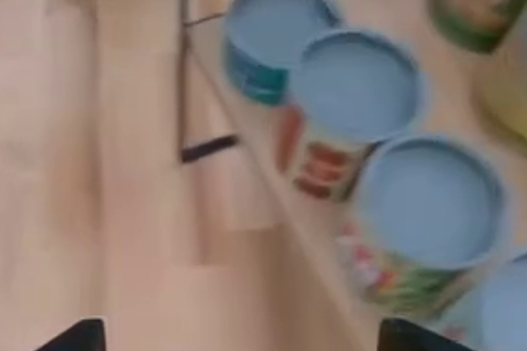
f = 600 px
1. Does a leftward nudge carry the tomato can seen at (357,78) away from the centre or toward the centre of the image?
toward the centre
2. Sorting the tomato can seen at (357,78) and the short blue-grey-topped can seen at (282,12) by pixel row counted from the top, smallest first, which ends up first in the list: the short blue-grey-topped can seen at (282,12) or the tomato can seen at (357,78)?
the short blue-grey-topped can
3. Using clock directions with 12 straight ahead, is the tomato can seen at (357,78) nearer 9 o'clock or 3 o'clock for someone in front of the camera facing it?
9 o'clock
